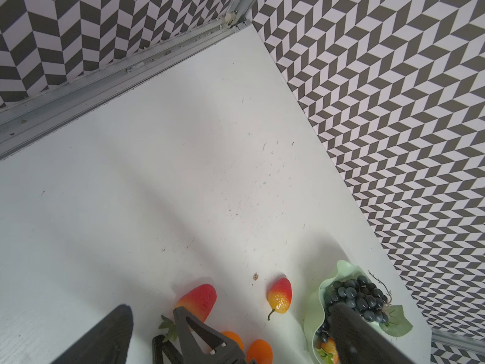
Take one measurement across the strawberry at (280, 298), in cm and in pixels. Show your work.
True size ≈ 4.0 cm
Opposite edges: (267, 299), (291, 298)
Size in pixels = sqrt((291 - 267)^2 + (299 - 298)^2) = 24 px
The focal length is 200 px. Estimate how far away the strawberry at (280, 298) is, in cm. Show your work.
Distance from the camera = focal length * true size / size in pixels = 200 * 4.0 / 24 = 33.3 cm
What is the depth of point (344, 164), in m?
0.538
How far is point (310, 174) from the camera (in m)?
0.483
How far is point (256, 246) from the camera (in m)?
0.358
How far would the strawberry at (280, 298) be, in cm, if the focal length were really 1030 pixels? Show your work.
Distance from the camera = focal length * true size / size in pixels = 1030 * 4.0 / 24 = 171.7 cm
